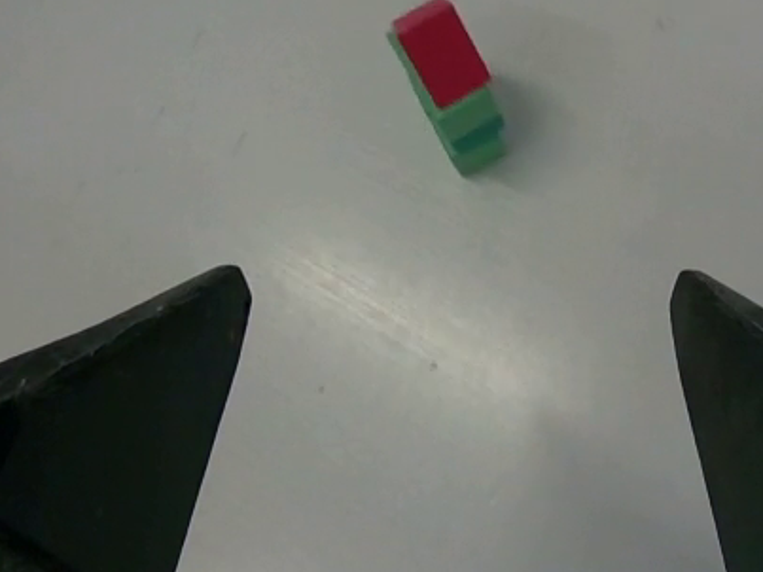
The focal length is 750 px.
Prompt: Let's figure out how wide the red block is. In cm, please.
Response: 2.9 cm

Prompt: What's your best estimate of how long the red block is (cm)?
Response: 4.7 cm

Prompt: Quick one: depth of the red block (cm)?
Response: 35.1 cm

